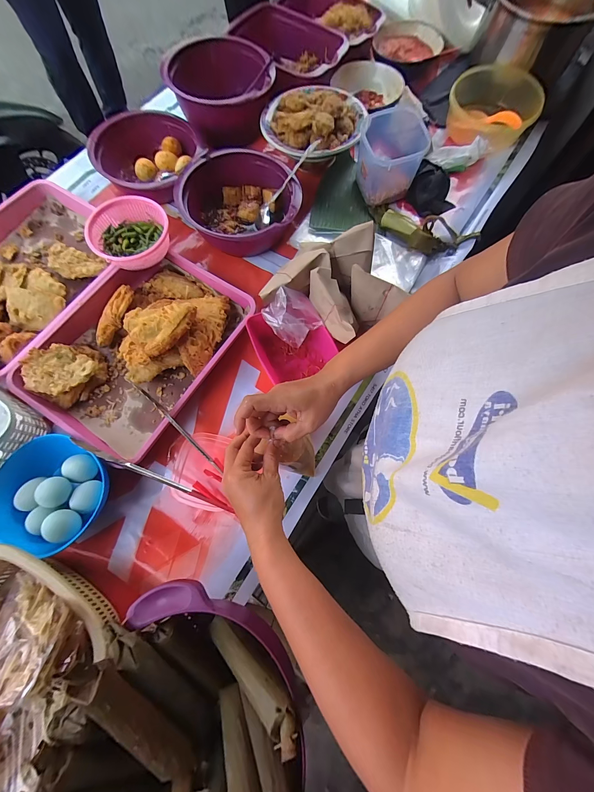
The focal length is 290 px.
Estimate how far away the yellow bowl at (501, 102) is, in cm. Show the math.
Edge pixels: (448, 106), (543, 106)
Physical size ≈ 21.1 cm
Apparent size = 543 − 448 = 95 px
Distance from the camera = focal length × physical size ÷ apparent size = 290 × 21.1 ÷ 95 = 64.4 cm
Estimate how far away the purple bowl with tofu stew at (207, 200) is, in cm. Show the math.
Edge pixels: (174, 200), (302, 200)
Physical size ≈ 25.7 cm
Apparent size = 302 − 174 = 128 px
Distance from the camera = focal length × physical size ÷ apparent size = 290 × 25.7 ÷ 128 = 58.2 cm
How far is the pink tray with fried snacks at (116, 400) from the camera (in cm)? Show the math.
Edge pixels: (199, 266), (67, 433)
Physical size ≈ 36.2 cm
Apparent size = √((199 − 67)² + (433 − 266)²) = 213 px
Distance from the camera = focal length × physical size ÷ apparent size = 290 × 36.2 ÷ 213 = 49.3 cm
